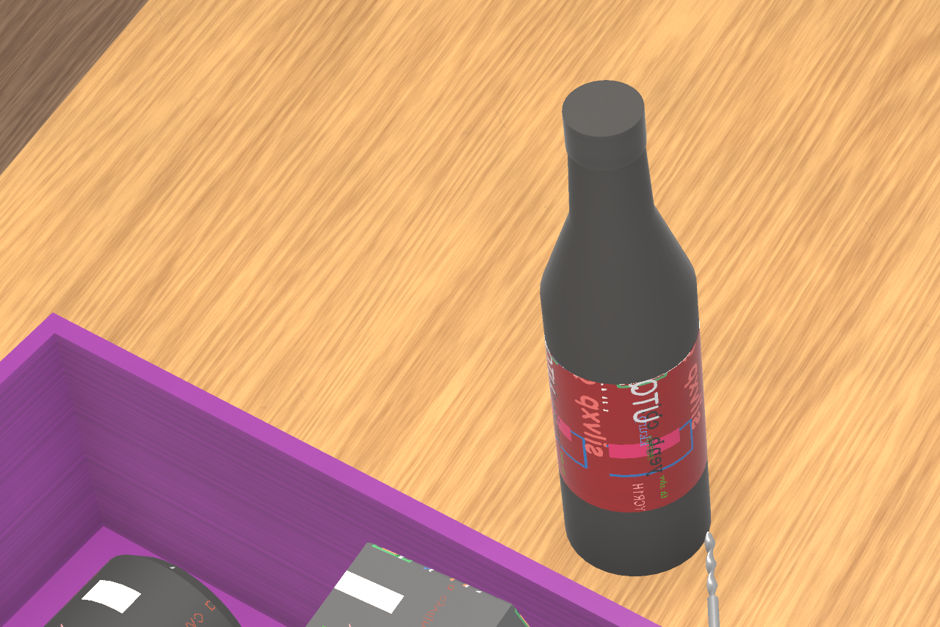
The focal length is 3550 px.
Query: Set the gripper width for the bottle: how wide is it?
Result: 0.06 metres.
Query: Checking: how far is the drill bit at (711, 583) from the bottle at (623, 351)?
Result: 0.13 metres.
